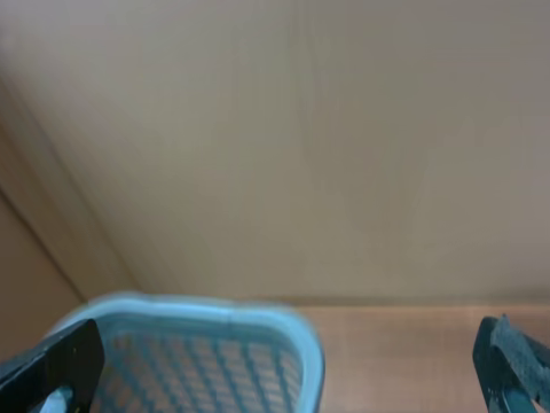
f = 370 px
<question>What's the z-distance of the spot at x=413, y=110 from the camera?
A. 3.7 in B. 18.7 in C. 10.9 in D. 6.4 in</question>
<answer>B</answer>
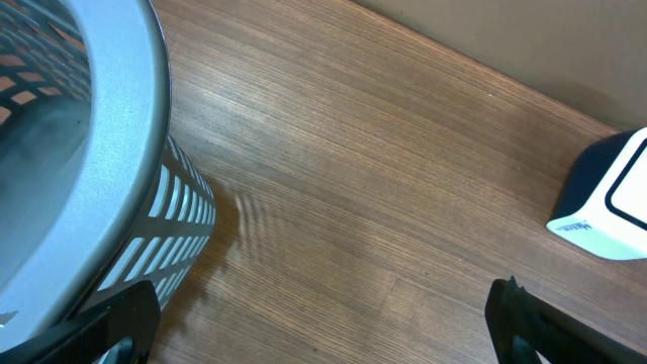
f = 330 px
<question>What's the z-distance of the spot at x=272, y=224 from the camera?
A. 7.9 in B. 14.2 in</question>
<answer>B</answer>
